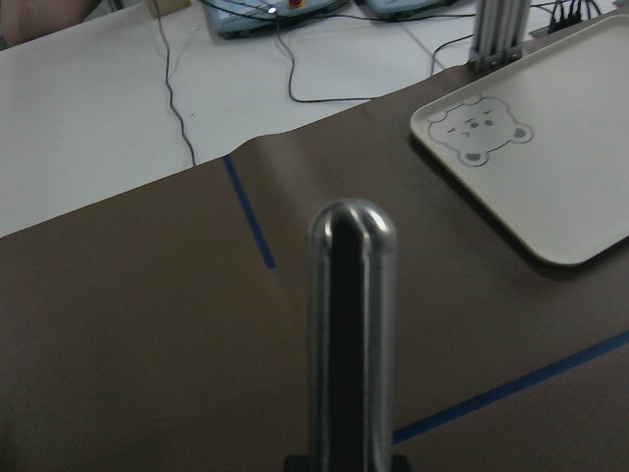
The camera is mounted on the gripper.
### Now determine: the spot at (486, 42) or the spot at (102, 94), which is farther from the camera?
spot at (102, 94)

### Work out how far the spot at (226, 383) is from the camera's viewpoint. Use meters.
0.437

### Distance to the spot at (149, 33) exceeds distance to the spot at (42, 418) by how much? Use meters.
0.565

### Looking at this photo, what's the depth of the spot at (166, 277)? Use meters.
0.512

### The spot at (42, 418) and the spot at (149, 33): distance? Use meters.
0.850

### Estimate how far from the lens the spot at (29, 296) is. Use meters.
0.523

